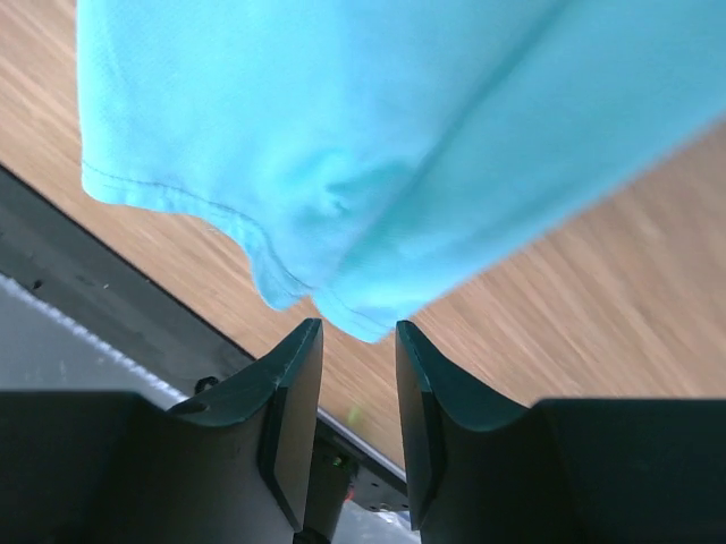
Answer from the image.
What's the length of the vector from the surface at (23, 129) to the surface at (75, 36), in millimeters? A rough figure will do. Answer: 73
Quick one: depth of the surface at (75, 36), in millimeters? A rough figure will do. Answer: 176
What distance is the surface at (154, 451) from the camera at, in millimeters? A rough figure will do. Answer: 39
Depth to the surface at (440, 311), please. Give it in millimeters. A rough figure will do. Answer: 228
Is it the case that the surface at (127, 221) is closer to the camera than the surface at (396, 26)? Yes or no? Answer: No
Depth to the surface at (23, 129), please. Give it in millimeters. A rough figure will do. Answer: 219
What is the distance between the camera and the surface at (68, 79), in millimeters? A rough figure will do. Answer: 191
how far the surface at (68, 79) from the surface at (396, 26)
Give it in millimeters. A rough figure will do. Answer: 147
